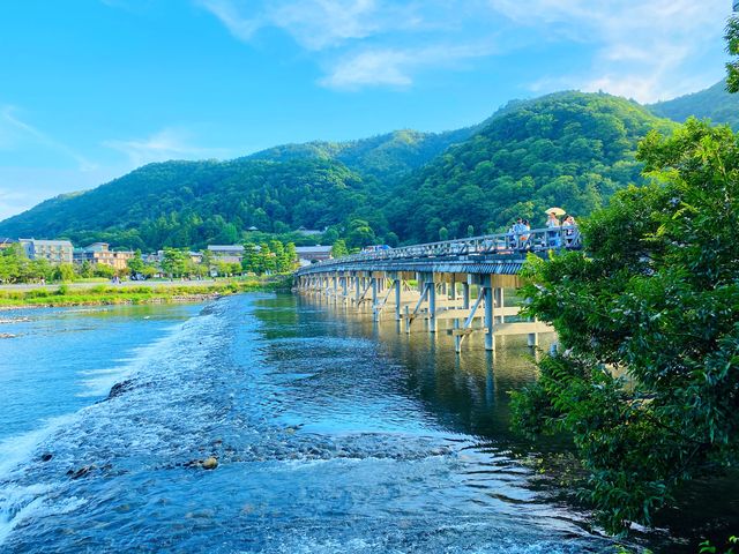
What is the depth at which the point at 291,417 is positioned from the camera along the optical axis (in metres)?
14.3

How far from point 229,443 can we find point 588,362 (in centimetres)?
872

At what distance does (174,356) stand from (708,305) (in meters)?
25.0

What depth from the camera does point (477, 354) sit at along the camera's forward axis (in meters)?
21.8

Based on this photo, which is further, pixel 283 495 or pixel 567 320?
pixel 283 495

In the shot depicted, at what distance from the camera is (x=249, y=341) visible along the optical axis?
29250mm

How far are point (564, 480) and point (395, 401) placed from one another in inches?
263

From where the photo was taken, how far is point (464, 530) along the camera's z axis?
25.9 ft

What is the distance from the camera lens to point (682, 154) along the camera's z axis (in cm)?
848

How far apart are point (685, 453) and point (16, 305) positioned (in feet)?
249

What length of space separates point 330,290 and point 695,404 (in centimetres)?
5428

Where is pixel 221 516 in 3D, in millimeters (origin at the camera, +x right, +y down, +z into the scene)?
(-2559, 4131, 8711)

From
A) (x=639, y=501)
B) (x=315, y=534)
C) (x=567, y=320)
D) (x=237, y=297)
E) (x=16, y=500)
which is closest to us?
(x=639, y=501)

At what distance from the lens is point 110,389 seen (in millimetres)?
19469

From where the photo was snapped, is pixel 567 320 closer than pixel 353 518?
Yes

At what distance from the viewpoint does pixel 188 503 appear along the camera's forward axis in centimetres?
923

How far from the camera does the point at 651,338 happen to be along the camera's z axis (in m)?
4.79

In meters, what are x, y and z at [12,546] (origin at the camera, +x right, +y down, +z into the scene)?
(-5.81, 4.38, 8.21)

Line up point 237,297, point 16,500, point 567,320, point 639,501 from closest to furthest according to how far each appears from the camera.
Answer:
1. point 639,501
2. point 567,320
3. point 16,500
4. point 237,297

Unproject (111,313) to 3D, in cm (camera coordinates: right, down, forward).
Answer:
(-2725, 384, 5334)

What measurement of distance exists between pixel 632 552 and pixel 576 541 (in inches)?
28.9

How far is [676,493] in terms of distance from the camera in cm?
882

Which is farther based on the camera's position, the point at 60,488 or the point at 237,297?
the point at 237,297
